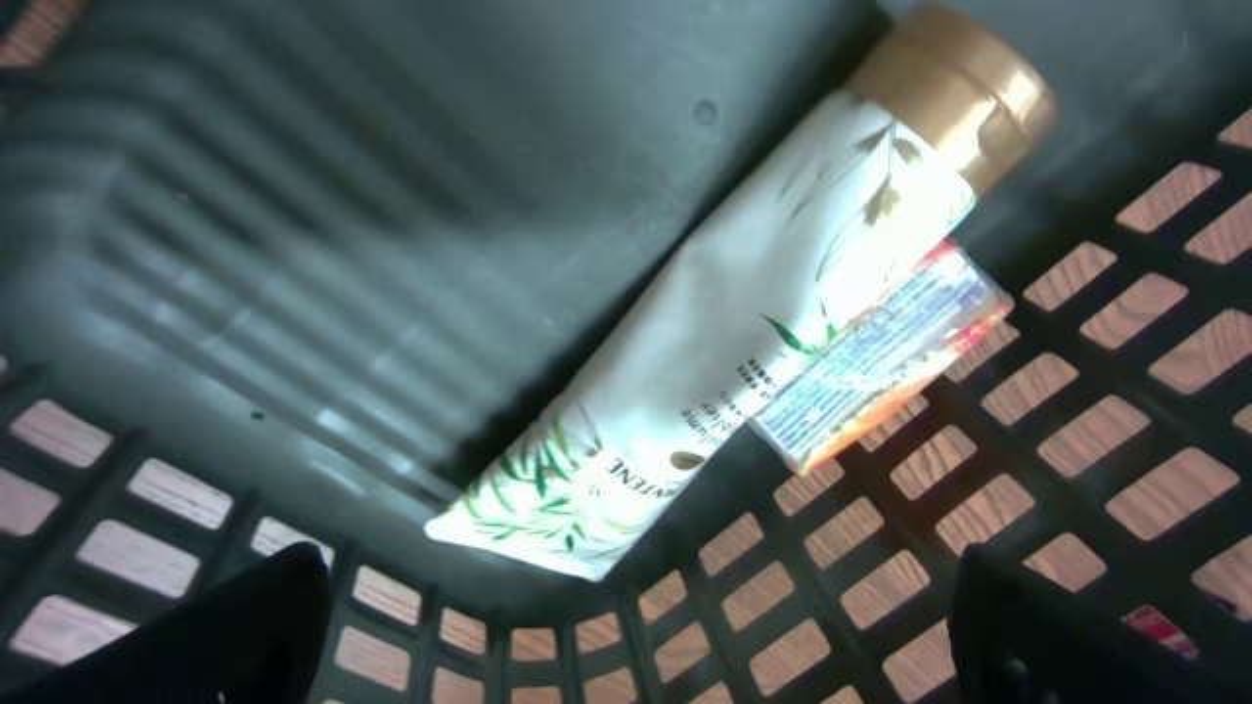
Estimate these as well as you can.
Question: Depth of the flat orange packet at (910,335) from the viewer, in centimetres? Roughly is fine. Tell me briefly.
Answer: It's 18 cm away.

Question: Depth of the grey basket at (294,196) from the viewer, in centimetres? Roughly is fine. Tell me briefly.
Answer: It's 17 cm away.

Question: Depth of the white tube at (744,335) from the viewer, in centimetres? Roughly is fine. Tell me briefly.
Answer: It's 18 cm away.

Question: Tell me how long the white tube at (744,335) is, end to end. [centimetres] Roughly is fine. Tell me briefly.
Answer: It measures roughly 21 cm.

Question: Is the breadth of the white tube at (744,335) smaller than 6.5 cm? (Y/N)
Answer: Y

